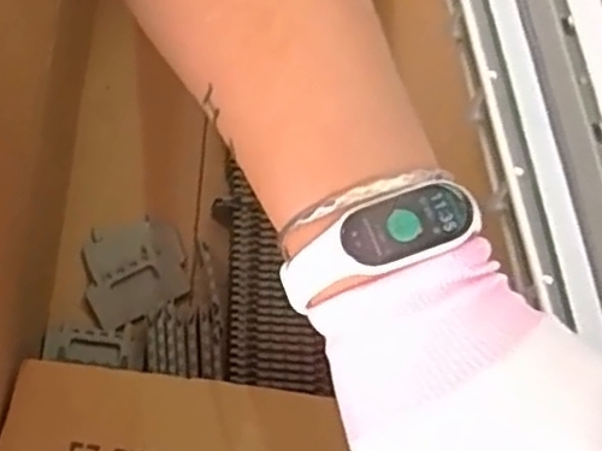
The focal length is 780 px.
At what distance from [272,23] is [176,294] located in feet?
1.385

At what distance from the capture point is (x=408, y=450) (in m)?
0.266

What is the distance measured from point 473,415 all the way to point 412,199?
0.236 ft

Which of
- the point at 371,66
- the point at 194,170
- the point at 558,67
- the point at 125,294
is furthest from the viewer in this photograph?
the point at 194,170

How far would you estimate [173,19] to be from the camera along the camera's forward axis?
12.05 inches

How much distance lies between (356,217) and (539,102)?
13.1cm

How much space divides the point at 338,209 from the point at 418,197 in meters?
0.026

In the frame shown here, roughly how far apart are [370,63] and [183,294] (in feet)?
1.383

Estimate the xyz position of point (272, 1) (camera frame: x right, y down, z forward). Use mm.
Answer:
(-12, -78, 283)

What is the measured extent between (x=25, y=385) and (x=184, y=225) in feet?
0.857

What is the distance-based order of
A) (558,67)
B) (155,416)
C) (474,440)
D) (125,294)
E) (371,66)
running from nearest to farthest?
(474,440), (371,66), (558,67), (155,416), (125,294)

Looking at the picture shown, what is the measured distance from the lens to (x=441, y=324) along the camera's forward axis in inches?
10.64

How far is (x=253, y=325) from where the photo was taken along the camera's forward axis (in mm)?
641

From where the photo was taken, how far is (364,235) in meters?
0.269

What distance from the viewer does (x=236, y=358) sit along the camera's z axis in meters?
0.627

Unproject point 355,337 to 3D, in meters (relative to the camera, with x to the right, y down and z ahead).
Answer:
(0.017, 0.039, 0.280)

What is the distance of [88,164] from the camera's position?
736 mm

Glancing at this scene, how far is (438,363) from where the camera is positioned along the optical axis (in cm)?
26.5

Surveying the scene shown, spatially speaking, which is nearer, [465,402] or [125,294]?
[465,402]

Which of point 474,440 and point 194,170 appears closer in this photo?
point 474,440

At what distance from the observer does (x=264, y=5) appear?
28.4 cm

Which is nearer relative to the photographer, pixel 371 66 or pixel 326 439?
pixel 371 66

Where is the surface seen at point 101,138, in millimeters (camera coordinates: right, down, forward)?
(-192, -84, 741)
